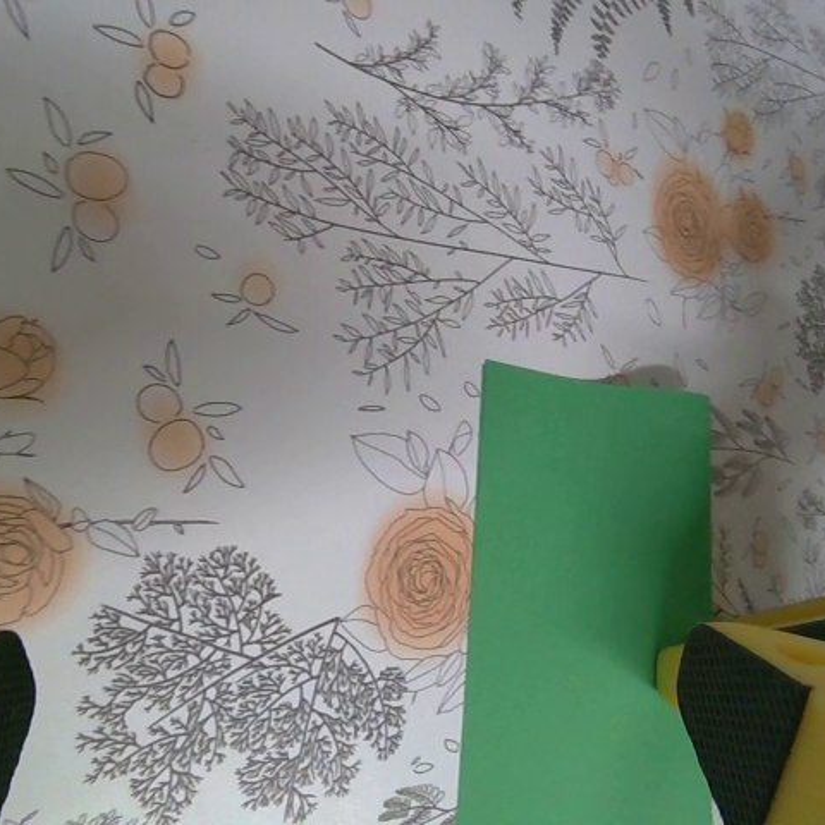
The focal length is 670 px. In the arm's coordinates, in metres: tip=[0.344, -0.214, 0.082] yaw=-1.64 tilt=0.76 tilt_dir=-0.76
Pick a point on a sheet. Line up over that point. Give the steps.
Sheet: at (574, 602)
Where the gripper would land: (201, 595)
Gap right in the image ≈ 0.119 m
Gap up in the image ≈ -0.014 m
Image right, in the arm's axes = (cos(yaw), sin(yaw)) = (cos(-1.64), sin(-1.64)) = (-0.069, -0.998)
Image up, in the arm's axes = (-sin(yaw), cos(yaw)) = (0.998, -0.069)
Move = gap right × image right + gap up × image up = 0.119 × (-0.069, -0.998) + (-0.014) × (0.998, -0.069) = (-0.022, -0.118) m
New position = tip + move = (0.344, -0.214) + (-0.022, -0.118) = (0.322, -0.332) m
Distance to move = √((-0.022)² + (-0.118)²) = 0.120 m
Lined up before moving (within 0.02 m)? 0.120 ≥ 0.02, so no
